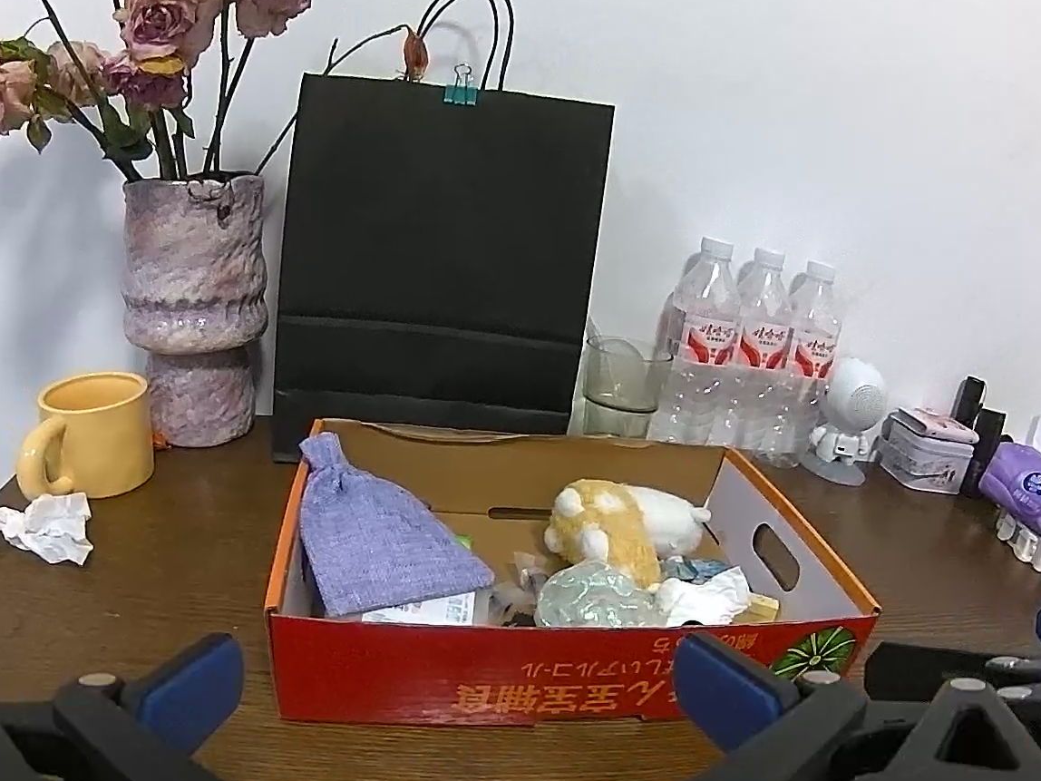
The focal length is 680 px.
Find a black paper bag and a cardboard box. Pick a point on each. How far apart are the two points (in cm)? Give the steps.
Black paper bag: at (441, 234), depth ≈ 51.6 cm
Cardboard box: at (491, 483), depth ≈ 51.6 cm
Difference in the image plane ≈ 20.1 cm
Depth difference = 51.6 - 51.6 = 0.0 cm
Total distance = sqrt(difference in the image plane^2 + depth difference^2) = sqrt(20.1^2 + 0.0^2) = 20.1 cm
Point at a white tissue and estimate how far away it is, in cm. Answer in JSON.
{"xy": [53, 524], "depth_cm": 42.0}
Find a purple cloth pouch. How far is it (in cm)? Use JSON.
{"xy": [374, 550], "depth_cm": 35.4}
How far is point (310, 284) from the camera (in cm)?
52.2
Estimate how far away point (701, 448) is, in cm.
52.2
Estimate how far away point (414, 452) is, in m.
0.50
